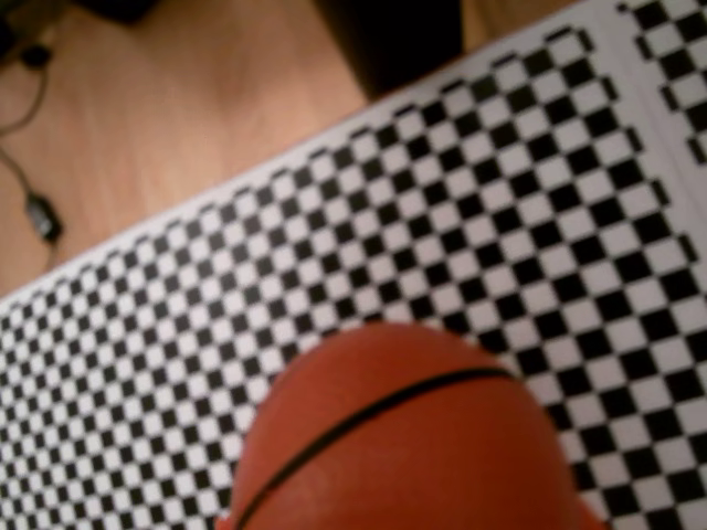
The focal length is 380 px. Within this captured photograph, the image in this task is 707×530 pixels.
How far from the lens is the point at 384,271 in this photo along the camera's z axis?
0.102 meters

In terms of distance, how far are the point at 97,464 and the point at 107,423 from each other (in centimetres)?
1.5

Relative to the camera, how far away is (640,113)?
0.287ft

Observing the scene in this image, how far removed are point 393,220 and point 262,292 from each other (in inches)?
1.69

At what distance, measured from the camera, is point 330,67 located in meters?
0.650

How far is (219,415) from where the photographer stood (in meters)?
0.114

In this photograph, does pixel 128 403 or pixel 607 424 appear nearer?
pixel 607 424

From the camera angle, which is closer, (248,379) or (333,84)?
(248,379)

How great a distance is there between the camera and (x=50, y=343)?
0.431ft

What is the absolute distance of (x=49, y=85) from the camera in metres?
0.810

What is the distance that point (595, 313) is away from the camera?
0.292ft

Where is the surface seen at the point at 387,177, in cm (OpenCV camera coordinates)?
(1.0, -2.5, 10.2)

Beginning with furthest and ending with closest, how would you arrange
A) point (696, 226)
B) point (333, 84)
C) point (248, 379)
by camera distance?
point (333, 84) → point (248, 379) → point (696, 226)

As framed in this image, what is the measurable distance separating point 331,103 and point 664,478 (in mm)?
660

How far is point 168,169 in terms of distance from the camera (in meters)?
0.724

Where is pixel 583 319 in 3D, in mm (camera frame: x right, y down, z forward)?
(54, 11, 90)

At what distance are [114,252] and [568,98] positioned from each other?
137 millimetres

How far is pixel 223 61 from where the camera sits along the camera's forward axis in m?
0.698

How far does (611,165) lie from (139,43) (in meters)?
0.909

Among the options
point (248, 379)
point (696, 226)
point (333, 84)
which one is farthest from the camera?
point (333, 84)

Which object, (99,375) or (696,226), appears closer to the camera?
(696,226)

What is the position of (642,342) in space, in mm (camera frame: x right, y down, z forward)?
(66, 16, 87)

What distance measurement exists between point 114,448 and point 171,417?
25 mm
